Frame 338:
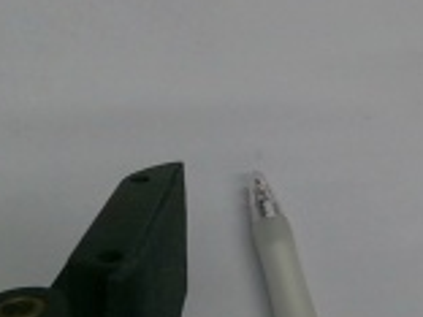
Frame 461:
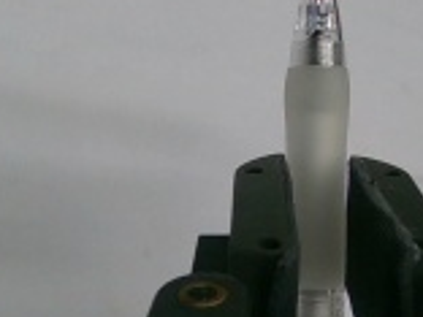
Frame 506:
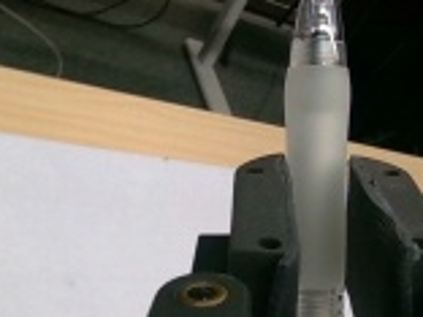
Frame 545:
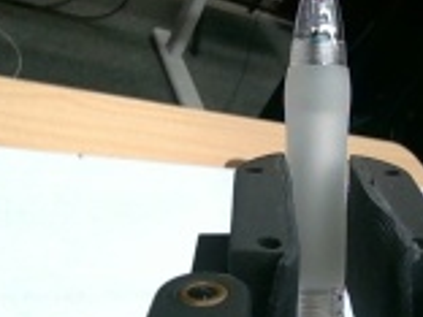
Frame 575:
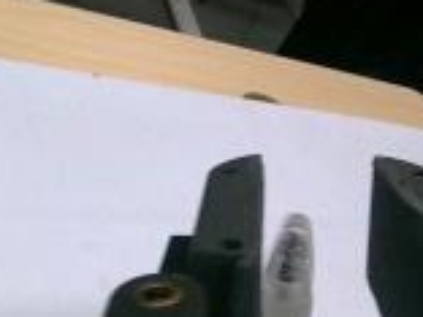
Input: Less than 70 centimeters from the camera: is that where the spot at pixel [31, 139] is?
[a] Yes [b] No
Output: a
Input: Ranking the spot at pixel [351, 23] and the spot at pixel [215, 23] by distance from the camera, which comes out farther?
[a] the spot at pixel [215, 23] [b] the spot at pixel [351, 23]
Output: a
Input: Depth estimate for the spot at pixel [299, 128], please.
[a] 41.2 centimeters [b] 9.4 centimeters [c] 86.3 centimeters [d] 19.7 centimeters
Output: a
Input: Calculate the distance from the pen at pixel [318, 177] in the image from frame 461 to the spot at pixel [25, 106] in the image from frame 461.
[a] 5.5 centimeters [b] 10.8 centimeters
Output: b
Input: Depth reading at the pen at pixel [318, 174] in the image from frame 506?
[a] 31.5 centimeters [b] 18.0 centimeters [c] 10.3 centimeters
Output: c
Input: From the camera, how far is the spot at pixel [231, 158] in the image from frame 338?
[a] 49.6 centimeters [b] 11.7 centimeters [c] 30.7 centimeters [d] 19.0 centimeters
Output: d
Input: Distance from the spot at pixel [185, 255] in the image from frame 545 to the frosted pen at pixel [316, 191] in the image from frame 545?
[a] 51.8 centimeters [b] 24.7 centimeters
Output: b
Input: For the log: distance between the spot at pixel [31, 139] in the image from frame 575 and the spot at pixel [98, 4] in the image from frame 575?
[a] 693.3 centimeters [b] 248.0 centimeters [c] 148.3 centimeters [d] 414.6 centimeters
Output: c
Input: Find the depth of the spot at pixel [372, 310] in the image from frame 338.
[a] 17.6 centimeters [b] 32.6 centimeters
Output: a
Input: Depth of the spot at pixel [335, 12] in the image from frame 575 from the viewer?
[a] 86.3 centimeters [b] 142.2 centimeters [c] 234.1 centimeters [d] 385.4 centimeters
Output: b
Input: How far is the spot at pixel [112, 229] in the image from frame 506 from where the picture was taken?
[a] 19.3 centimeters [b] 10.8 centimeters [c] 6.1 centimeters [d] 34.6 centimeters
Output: d
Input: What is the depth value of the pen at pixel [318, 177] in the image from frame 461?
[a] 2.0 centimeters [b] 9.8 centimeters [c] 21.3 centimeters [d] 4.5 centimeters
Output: b
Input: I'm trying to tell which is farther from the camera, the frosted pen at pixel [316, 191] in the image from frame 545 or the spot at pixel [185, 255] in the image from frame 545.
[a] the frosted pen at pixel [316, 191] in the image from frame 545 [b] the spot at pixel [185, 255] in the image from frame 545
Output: b
